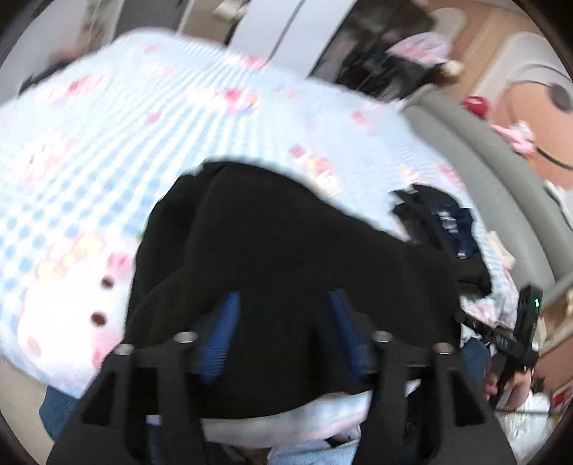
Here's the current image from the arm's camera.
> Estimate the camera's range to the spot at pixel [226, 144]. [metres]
approx. 0.379m
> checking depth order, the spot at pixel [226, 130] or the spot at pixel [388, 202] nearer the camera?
the spot at pixel [226, 130]
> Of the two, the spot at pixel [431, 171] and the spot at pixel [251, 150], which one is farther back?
the spot at pixel [431, 171]
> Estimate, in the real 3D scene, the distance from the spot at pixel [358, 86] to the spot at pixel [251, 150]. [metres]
approx. 2.049m
